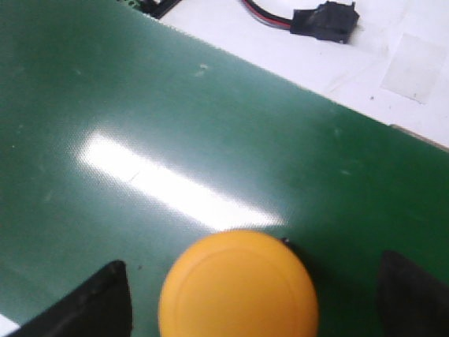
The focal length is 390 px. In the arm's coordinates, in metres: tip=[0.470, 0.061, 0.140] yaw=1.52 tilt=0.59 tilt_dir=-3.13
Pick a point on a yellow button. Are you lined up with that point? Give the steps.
Yellow button: pixel (238, 304)
Where the gripper would land: (259, 287)
Error right in the image ≈ -0.006 m
Error up in the image ≈ -0.005 m
Image right, in the arm's axes = (cos(yaw), sin(yaw)) = (cos(1.52), sin(1.52)) = (0.051, 0.999)
Image up, in the arm's axes = (-sin(yaw), cos(yaw)) = (-0.999, 0.051)
Move = error right × image right + error up × image up = -0.006 × (0.051, 0.999) + (-0.005) × (-0.999, 0.051) = (0.005, -0.006) m
Goal = tip + move = (0.470, 0.061) + (0.005, -0.006) = (0.475, 0.055) m
Length of the move = √(0.005² + (-0.006)²) = 0.008 m
Lined up (within 0.02 m)? 0.008 < 0.02, so yes
